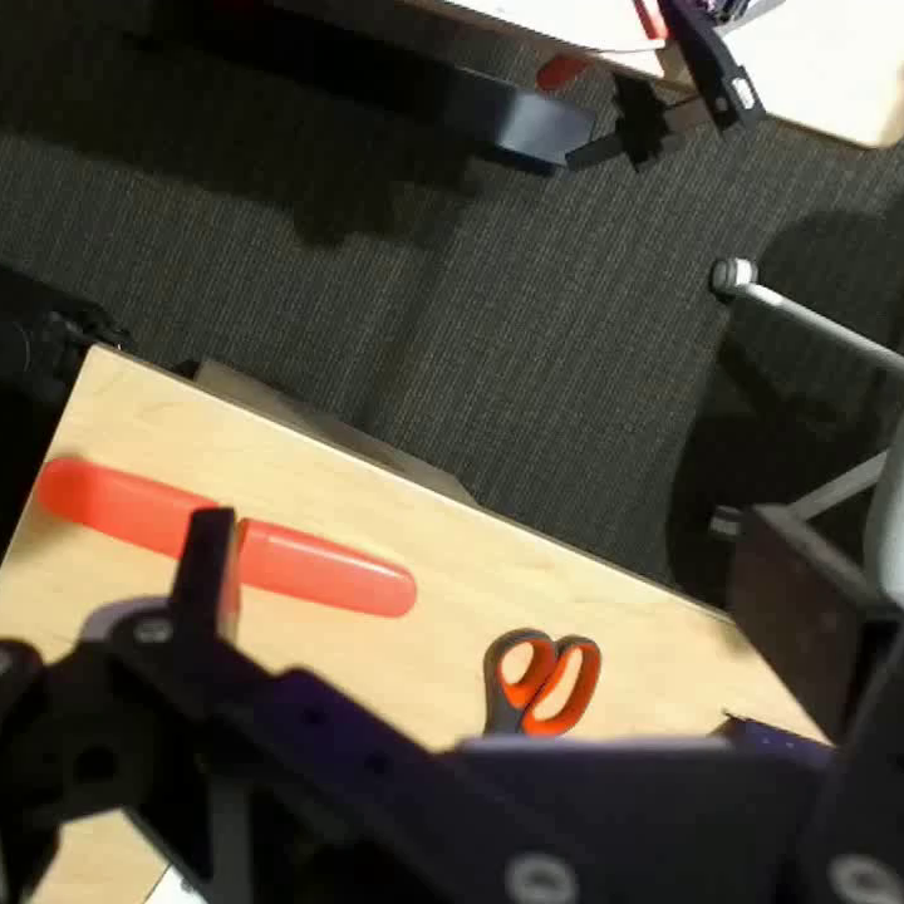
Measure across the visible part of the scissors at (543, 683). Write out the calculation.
Physical size ≈ 7.6 cm
Edge pixels: (485, 683), (597, 683)
Size in pixels = 597 - 485 = 112 px
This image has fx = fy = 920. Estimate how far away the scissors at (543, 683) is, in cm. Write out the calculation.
Depth = focal length × physical size / size in pixels = 920 × 7.6 / 112 = 62.4 cm
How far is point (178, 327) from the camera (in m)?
1.35
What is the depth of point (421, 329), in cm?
136.8
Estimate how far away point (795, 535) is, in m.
0.14
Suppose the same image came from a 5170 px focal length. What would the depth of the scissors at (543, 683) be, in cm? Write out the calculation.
Depth = focal length × physical size / size in pixels = 5170 × 7.6 / 112 = 350.8 cm
